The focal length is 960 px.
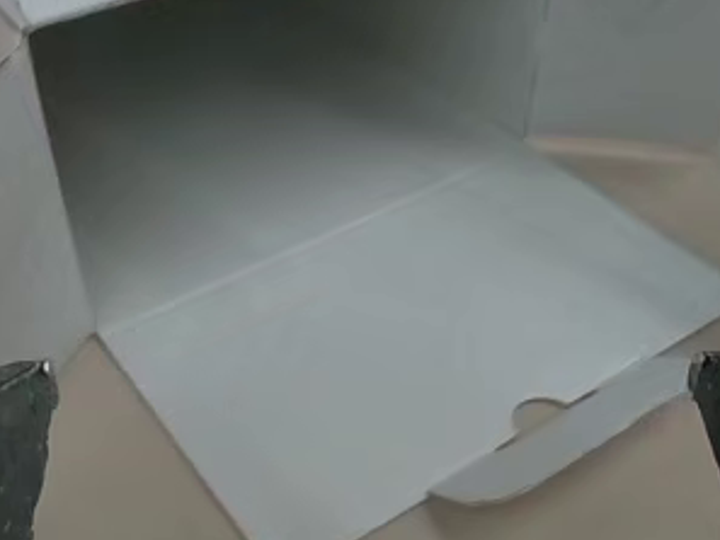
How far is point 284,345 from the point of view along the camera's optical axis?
0.231 meters

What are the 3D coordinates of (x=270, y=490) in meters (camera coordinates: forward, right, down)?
(0.198, -0.019, 0.046)

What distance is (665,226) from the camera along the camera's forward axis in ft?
0.879

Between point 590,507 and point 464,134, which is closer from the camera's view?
point 590,507

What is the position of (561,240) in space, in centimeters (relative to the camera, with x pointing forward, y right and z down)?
(26.2, 5.4, -0.8)

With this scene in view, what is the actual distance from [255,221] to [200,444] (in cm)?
8.0

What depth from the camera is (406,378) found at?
0.222 metres

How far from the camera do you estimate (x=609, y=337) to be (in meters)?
0.234

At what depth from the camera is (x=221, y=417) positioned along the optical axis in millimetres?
213

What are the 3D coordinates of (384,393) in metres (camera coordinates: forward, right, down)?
(0.219, 0.005, 0.029)

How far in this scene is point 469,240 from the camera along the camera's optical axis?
0.262 m

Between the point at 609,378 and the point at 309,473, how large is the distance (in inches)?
2.95

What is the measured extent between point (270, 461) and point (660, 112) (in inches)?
6.39

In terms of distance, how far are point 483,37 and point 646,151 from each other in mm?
60

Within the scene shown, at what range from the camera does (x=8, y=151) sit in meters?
0.191

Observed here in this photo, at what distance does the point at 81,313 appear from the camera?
0.228 m

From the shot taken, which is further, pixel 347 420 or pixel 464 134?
pixel 464 134

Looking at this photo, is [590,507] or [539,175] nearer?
[590,507]

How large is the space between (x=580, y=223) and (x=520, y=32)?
2.32 inches

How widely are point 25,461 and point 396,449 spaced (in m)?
0.125

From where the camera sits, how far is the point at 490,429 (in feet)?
0.691
